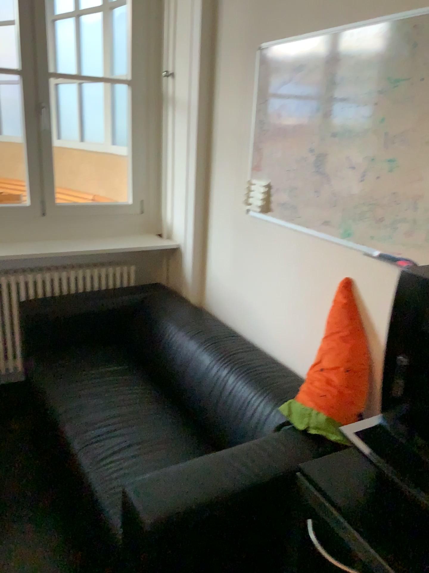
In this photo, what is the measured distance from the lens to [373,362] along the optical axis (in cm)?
154

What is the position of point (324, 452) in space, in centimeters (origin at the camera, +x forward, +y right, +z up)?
(140, 33, -51)

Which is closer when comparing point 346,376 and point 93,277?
point 346,376

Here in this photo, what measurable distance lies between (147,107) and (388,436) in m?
2.94

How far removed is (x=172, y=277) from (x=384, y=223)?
1.87 m

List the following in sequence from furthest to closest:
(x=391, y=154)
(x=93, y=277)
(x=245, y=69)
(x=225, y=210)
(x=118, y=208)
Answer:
1. (x=118, y=208)
2. (x=93, y=277)
3. (x=225, y=210)
4. (x=245, y=69)
5. (x=391, y=154)

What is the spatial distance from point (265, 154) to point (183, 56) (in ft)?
3.23

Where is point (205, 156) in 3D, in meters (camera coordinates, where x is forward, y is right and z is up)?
(2.51, -0.04, 0.65)

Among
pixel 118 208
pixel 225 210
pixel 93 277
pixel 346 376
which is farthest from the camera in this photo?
pixel 118 208

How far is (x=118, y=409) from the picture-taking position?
6.59 ft

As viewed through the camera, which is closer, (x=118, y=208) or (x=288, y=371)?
(x=288, y=371)

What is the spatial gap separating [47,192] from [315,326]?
179cm

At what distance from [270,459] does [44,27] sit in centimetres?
246

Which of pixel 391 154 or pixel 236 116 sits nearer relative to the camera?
pixel 391 154

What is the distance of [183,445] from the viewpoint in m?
1.81

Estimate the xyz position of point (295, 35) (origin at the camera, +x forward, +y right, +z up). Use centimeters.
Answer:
(182, 31, 93)

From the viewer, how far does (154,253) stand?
10.1 ft

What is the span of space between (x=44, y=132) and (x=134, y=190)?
97cm

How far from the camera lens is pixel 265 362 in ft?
6.51

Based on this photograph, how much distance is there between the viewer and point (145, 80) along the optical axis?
10.8 ft

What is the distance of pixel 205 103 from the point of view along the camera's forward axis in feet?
8.05

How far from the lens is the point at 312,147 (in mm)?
1769

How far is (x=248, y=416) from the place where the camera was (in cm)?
184
